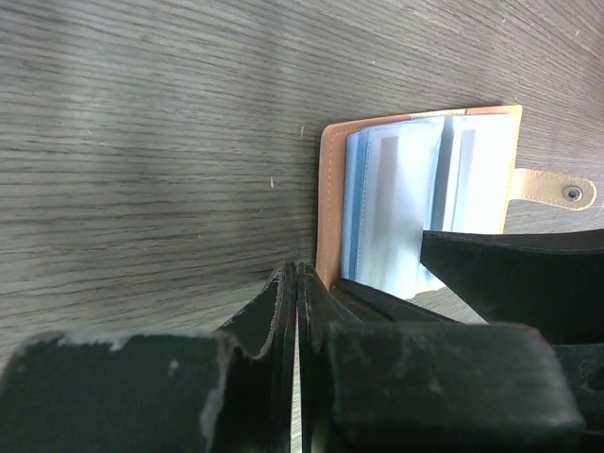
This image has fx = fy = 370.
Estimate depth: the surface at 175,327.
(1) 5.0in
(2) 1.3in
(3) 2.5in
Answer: (1)
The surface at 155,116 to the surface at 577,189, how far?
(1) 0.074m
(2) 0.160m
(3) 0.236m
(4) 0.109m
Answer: (3)
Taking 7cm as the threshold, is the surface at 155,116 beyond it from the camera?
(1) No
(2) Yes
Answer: (2)
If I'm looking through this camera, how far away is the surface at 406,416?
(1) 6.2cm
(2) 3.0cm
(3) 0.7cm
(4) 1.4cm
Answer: (2)
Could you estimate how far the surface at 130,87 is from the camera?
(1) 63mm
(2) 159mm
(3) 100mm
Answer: (3)
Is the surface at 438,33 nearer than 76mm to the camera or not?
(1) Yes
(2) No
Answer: (2)
